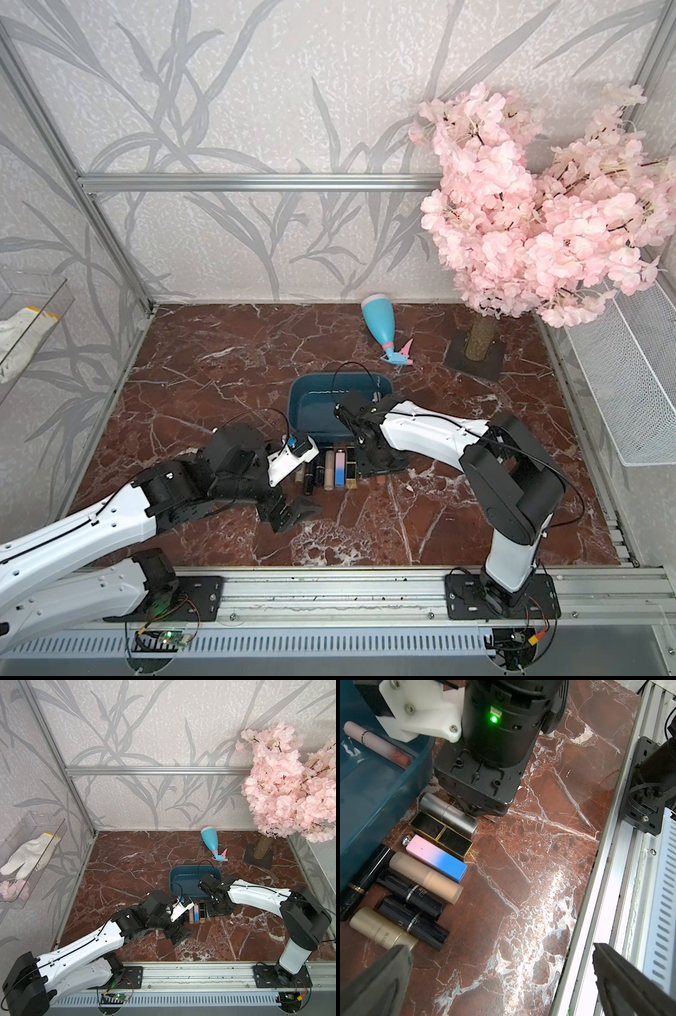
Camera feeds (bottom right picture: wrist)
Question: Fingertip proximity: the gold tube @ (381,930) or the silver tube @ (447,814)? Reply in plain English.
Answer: Measured against the gold tube @ (381,930) and the silver tube @ (447,814), the gripper tips sit closer to the gold tube.

